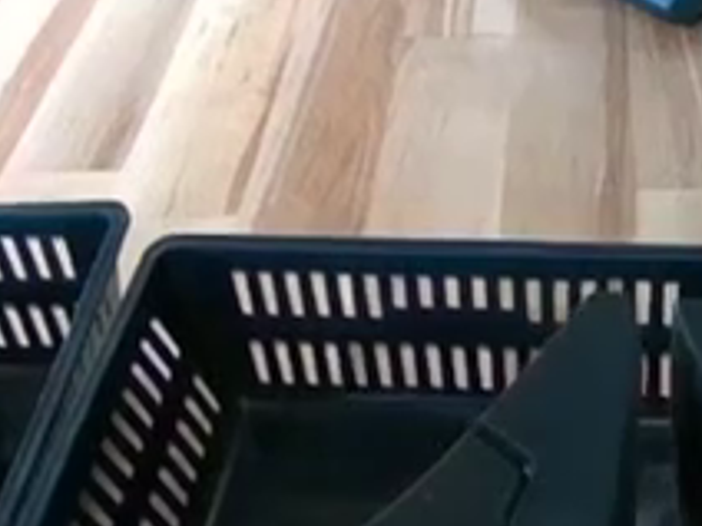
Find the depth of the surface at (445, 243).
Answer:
10.9 in.
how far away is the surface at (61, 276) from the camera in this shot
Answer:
12.7 in.
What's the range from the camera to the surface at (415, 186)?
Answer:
14.8 in.
